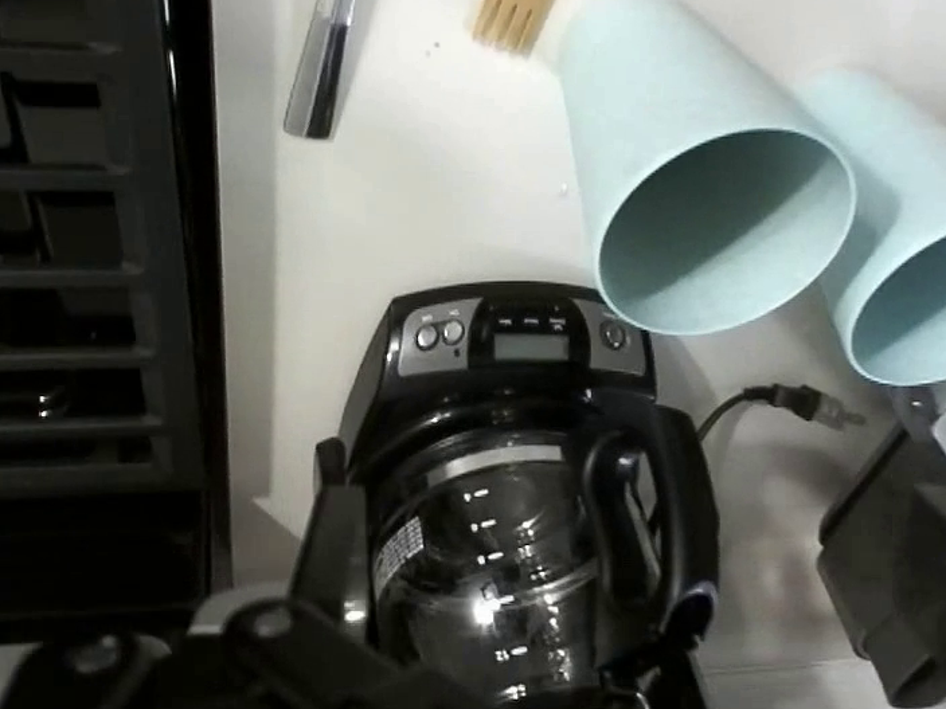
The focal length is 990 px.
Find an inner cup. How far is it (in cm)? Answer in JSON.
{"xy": [724, 232], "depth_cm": 38.1}
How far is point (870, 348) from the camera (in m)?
0.43
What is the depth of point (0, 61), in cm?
34.7
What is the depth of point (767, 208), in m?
0.37
